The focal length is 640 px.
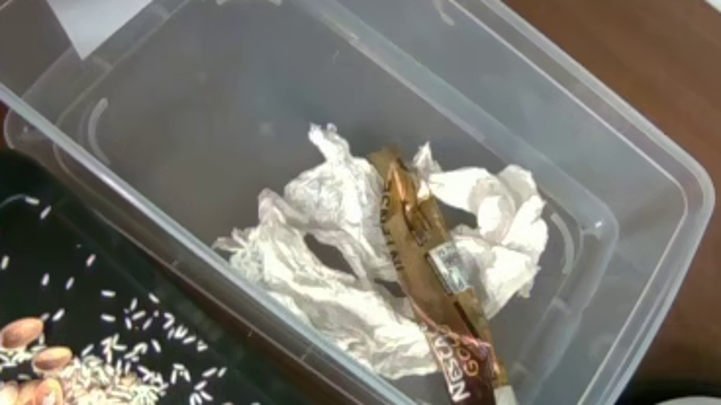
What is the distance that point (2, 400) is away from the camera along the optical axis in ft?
1.060

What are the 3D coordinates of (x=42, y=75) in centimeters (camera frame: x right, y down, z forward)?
(-16.2, -6.5, 35.6)

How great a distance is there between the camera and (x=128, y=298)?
13.75 inches

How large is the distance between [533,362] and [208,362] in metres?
0.182

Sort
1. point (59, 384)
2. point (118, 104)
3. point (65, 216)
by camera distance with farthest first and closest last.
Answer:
1. point (118, 104)
2. point (65, 216)
3. point (59, 384)

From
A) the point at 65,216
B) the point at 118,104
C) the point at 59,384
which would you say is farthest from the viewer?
the point at 118,104

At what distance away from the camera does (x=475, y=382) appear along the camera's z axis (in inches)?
12.36

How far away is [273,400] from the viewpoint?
1.116 ft

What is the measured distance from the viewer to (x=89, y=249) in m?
0.356

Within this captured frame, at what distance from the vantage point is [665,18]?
466 millimetres

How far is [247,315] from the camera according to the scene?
1.152 feet

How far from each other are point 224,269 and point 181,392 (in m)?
0.099

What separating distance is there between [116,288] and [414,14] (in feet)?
0.728

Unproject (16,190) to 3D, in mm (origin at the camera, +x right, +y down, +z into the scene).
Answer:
(-179, -5, 361)

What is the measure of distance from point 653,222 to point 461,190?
109mm

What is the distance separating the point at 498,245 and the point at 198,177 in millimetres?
173

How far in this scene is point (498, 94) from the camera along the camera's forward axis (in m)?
0.376

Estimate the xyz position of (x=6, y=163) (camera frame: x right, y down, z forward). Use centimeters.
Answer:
(-18.4, -2.0, 36.2)

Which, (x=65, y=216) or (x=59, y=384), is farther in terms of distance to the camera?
(x=65, y=216)

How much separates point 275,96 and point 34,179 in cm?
13.6

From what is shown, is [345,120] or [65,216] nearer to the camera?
[65,216]

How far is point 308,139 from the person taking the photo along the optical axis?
39.1 centimetres

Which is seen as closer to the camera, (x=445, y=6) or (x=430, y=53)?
(x=445, y=6)
